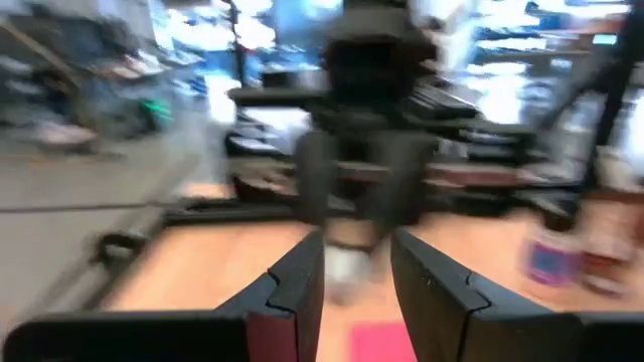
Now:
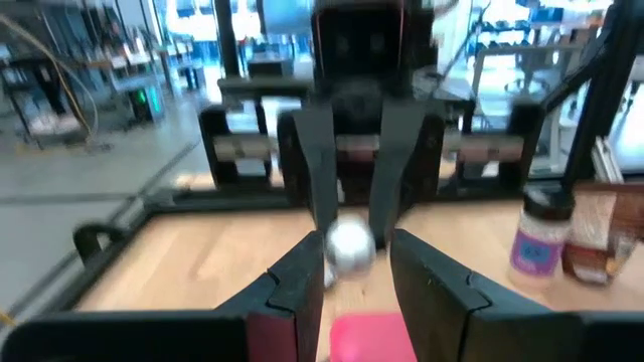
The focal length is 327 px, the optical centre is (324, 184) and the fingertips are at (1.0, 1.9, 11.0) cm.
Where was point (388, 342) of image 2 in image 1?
[394, 351]
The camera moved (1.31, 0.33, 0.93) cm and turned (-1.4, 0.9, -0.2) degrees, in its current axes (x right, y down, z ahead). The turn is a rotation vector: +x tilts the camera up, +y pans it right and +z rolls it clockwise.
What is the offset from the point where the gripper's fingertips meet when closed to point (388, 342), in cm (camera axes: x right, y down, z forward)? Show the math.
Match in image 1: (394, 351)
Lens distortion: small
With the camera's turn undone = (394, 351) rotated by (1.4, -0.9, 0.2) degrees = (387, 341)
Shift in x = 387 - 388 = -1 px, too small to triangulate
Estimated depth ~ 27.7 cm
Right of the camera = (x - centre x) * depth / focal length = (388 - 324) * 27.7 / 327 = 5.4 cm
Down from the camera = (y - centre y) * depth / focal length = (342 - 184) * 27.7 / 327 = 13.4 cm
From the fingertips = (right, down, depth) - fingertips = (5.4, 13.4, 27.7) - (1.0, 1.9, 11.0) = (4.4, 11.5, 16.7) cm
Is that point where the fingertips would close? no
